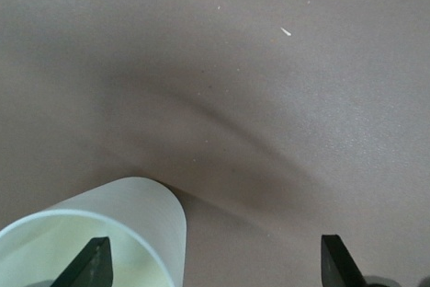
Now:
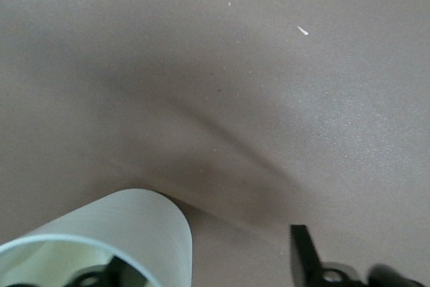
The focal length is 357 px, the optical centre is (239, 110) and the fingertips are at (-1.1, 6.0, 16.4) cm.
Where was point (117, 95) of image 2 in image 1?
[116, 91]
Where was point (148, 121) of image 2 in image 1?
[145, 115]
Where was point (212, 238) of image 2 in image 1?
[205, 222]
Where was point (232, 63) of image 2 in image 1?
[222, 61]
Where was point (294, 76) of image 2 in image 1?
[278, 73]
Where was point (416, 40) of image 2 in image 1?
[390, 40]
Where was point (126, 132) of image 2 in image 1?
[125, 125]
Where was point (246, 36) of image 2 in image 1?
[234, 37]
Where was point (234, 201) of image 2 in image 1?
[226, 189]
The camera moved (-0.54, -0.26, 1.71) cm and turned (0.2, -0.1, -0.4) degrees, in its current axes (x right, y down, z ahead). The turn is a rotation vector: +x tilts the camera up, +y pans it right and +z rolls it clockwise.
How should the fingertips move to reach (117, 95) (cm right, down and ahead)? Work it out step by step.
In image 1: (116, 91)
Lens distortion: small
Corrected for the turn = (116, 91) rotated by (-0.2, 0.1, 0.4) degrees = (117, 91)
Parallax in y = 91 − 95 = -4 px, too small to triangulate
Estimated depth ≈ 18.0 cm
Right of the camera = (x − centre x) × depth ÷ focal length = (117 − 239) × 18.0 ÷ 357 = -6.2 cm
Down from the camera = (y − centre y) × depth ÷ focal length = (95 − 110) × 18.0 ÷ 357 = -0.8 cm
From the fingertips = (right, down, depth) − fingertips = (-6.2, -0.8, 18.0) − (-1.1, 6.0, 16.4) = (-5.1, -6.8, 1.6) cm
Between the fingers? no
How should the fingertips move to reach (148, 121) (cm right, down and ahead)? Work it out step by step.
In image 1: (145, 115)
Lens distortion: small
Corrected for the turn = (145, 115) rotated by (-0.2, 0.1, 0.4) degrees = (146, 116)
Parallax in y = 116 − 121 = -5 px, too small to triangulate
Estimated depth ≈ 18.0 cm
Right of the camera = (x − centre x) × depth ÷ focal length = (148 − 239) × 18.0 ÷ 357 = -4.6 cm
Down from the camera = (y − centre y) × depth ÷ focal length = (121 − 110) × 18.0 ÷ 357 = 0.6 cm
From the fingertips = (right, down, depth) − fingertips = (-4.6, 0.6, 18.0) − (-1.1, 6.0, 16.4) = (-3.5, -5.4, 1.6) cm
Between the fingers? no
